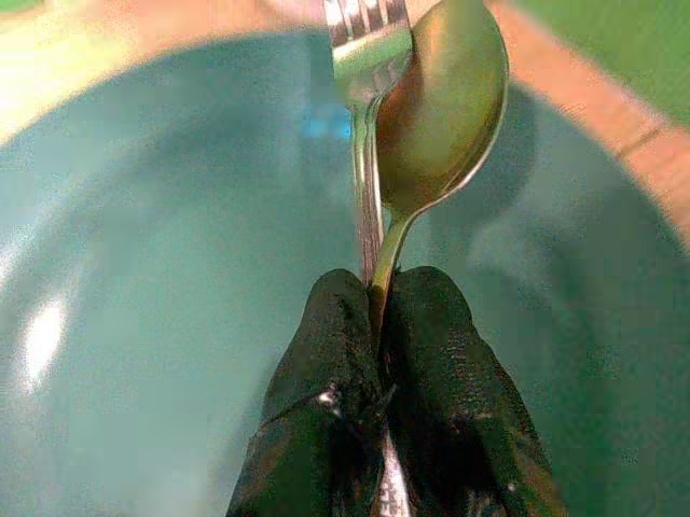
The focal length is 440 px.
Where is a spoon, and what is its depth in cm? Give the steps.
Pixel: (439, 121)
Edges: (378, 149), (465, 185)
Apparent size = √((465 - 378)² + (185 - 149)²) = 94 px
Actual size ≈ 2.4 cm
Depth = focal length × actual size / apparent size = 440 × 2.4 / 94 = 11.2 cm
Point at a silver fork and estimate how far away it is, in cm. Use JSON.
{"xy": [370, 31], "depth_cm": 11.6}
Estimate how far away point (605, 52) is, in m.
0.182
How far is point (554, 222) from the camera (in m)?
0.129
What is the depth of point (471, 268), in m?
0.135
